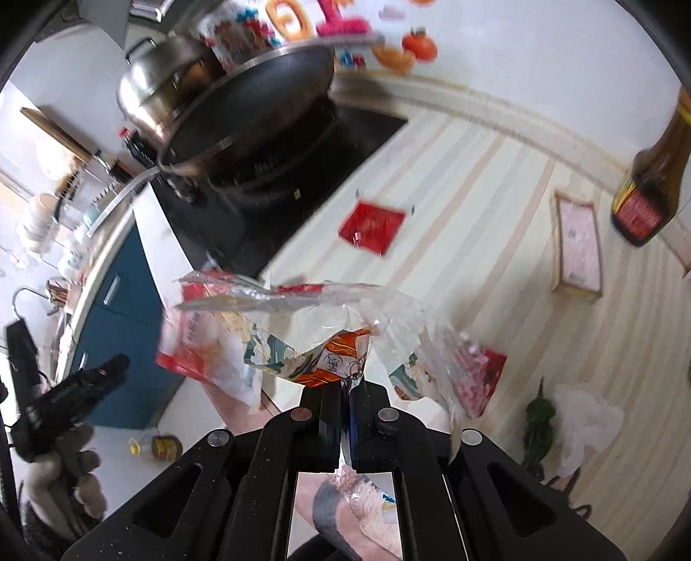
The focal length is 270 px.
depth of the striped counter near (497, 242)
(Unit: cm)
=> Close to 23.3 cm.
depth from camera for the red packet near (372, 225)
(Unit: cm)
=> It's roughly 29.0 cm from the lens.
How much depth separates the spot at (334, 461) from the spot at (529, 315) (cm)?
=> 13.4 cm, approximately.
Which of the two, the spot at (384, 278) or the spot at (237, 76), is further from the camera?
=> The farther one is the spot at (237, 76).
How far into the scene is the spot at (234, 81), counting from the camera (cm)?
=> 34.8 cm.
